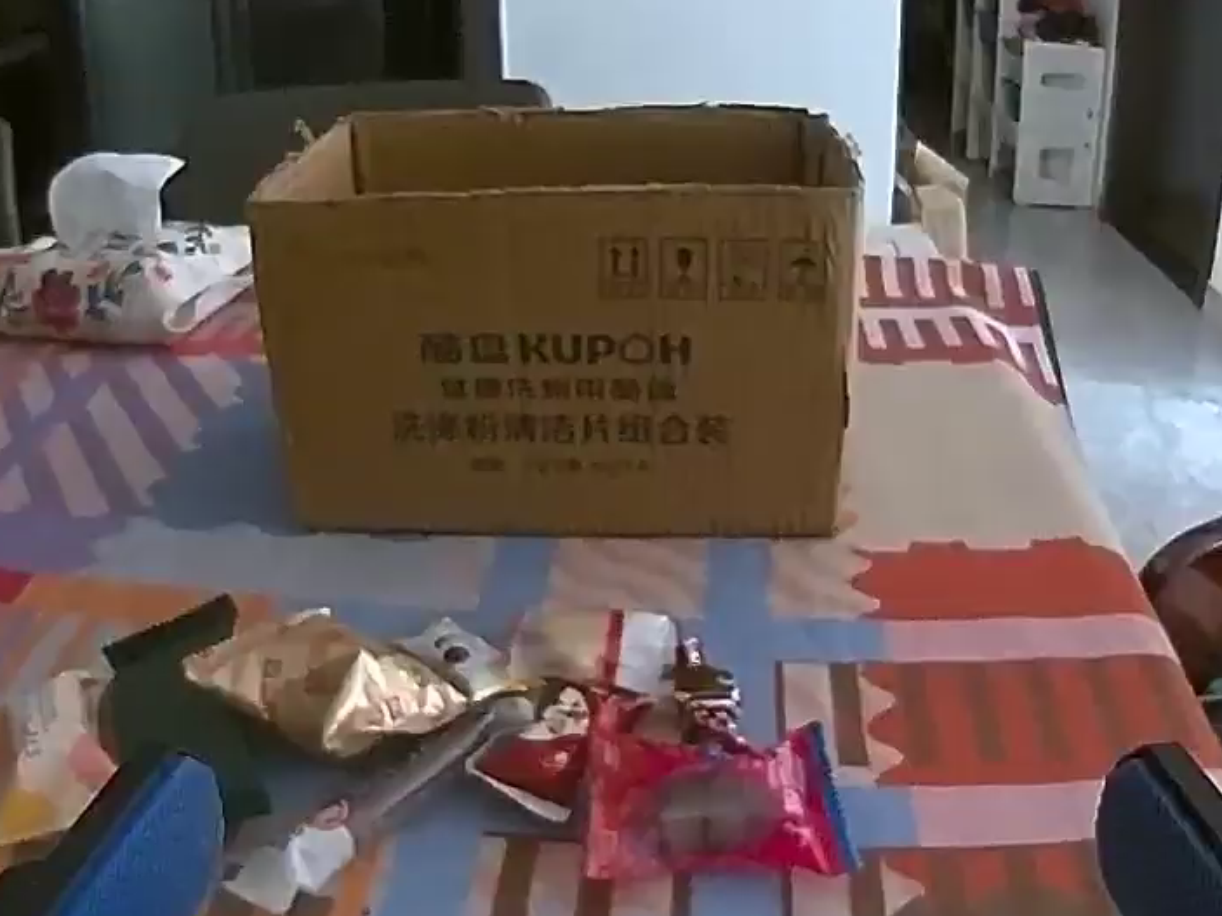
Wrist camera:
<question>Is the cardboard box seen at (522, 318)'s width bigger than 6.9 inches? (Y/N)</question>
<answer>Y.</answer>
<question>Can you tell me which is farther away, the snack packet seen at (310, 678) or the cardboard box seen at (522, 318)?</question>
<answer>The cardboard box.</answer>
